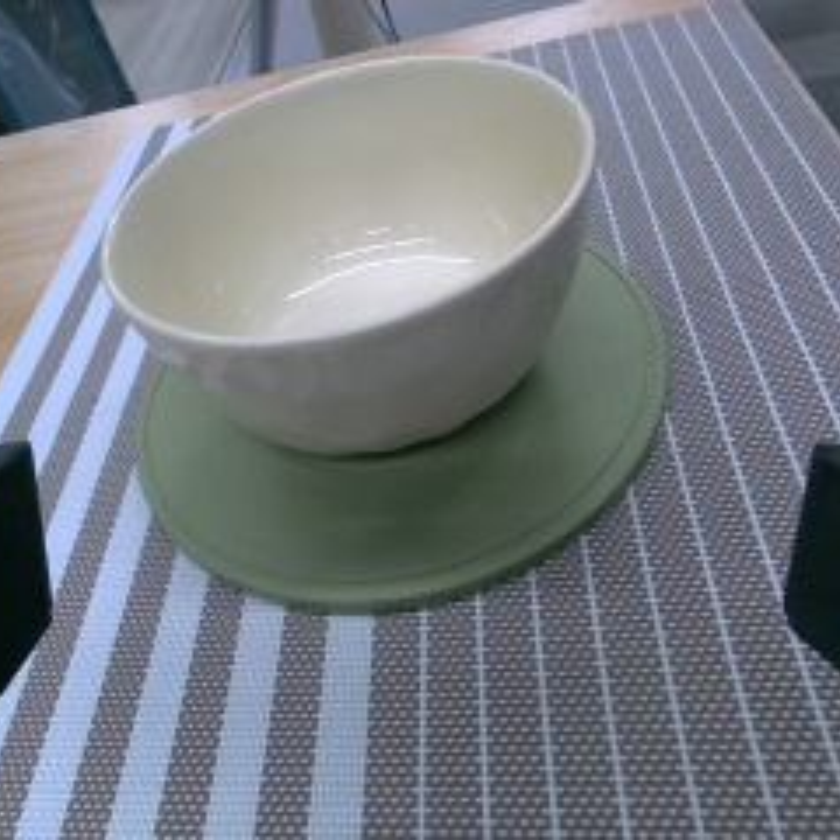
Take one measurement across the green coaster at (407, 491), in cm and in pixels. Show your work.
Real size ≈ 14.2 cm
Edge pixels: (162, 525), (666, 379)
Size in pixels = √((666 − 162)² + (525 − 379)²) = 525 px
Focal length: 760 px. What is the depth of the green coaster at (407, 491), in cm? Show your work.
Depth = focal length × real size / size in pixels = 760 × 14.2 / 525 = 20.6 cm
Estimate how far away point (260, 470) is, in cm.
21.6
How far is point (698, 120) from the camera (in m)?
0.285
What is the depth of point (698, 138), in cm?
27.9
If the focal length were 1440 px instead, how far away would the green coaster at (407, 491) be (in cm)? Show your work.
Depth = focal length × real size / size in pixels = 1440 × 14.2 / 525 = 38.9 cm
